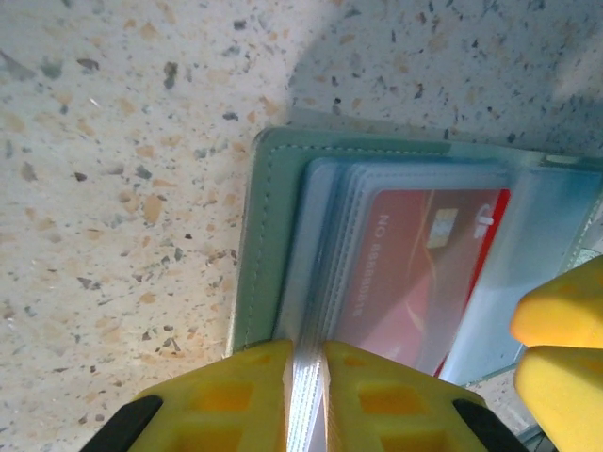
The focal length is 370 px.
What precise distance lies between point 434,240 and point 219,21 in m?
0.08

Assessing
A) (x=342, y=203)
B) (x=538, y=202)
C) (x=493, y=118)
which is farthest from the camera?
(x=538, y=202)

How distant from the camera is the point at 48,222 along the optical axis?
0.06m

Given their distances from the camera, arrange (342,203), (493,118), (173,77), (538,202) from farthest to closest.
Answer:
(538,202) > (493,118) > (342,203) > (173,77)

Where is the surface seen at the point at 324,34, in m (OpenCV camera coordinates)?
(0.005, -0.038, 0.073)

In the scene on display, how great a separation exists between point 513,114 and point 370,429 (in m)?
0.10

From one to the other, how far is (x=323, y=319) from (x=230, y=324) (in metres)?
0.02

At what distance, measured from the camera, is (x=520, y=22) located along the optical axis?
0.10 m

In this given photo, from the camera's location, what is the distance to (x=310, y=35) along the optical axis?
7.1cm

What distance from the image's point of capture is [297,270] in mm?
88

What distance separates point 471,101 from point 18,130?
10.3 centimetres

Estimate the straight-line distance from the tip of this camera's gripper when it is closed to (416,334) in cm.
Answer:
4.5

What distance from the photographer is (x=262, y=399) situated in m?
0.06

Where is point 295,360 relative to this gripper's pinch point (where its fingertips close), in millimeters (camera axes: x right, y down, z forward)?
(-3, 3, 8)

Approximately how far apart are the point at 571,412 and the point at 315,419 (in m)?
0.07

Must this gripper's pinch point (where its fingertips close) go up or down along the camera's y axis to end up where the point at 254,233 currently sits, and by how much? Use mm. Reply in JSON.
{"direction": "up", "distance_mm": 33}

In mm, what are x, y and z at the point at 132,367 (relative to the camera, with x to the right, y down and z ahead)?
(-38, 32, 82)

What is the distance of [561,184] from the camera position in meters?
0.14

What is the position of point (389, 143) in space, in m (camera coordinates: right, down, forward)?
(0.022, -0.021, 0.092)

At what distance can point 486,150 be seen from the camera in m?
0.11

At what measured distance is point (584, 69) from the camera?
4.74 inches

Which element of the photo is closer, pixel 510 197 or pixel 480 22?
pixel 480 22

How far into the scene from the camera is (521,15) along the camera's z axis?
9.7cm

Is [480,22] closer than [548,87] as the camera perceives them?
Yes

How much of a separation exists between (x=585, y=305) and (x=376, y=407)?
76 mm

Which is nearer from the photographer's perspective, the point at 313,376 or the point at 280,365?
the point at 280,365

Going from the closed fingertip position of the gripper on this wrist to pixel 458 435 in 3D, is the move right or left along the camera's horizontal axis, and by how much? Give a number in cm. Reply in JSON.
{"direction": "right", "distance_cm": 2.2}
